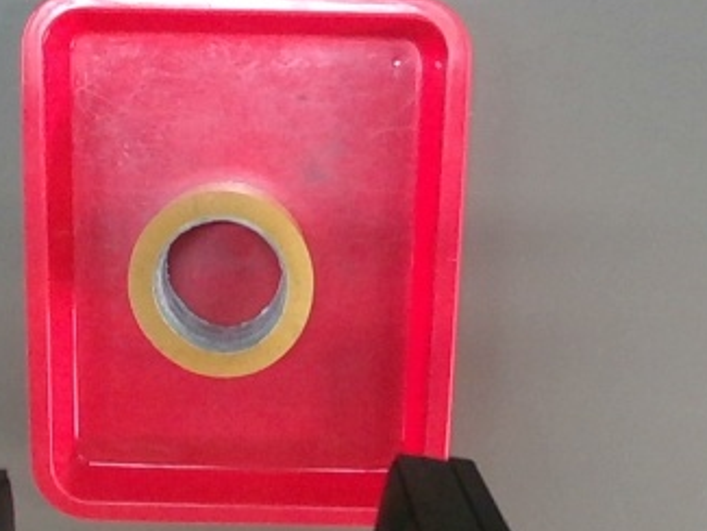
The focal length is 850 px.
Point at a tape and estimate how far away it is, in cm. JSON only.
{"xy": [209, 349], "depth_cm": 50.4}
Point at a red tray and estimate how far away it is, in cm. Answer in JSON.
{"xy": [242, 153], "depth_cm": 53.0}
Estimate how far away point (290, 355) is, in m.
0.549
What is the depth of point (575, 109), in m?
0.523
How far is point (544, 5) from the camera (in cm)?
51.4
